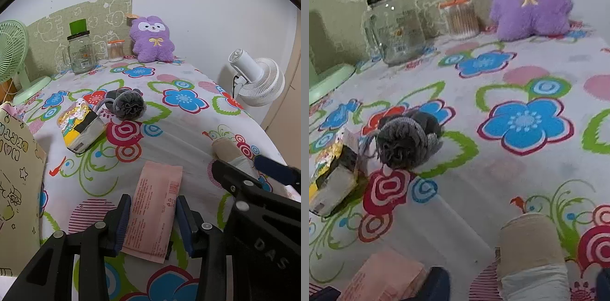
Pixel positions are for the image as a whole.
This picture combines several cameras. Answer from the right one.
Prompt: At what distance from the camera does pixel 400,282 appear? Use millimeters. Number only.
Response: 141

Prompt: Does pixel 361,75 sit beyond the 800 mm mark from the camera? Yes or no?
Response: no

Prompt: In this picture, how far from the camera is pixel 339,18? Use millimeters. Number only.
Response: 594

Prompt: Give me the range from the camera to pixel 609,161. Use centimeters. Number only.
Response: 17.5

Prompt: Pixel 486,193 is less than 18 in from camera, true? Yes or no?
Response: yes

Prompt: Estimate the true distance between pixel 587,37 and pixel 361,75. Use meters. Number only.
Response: 0.427

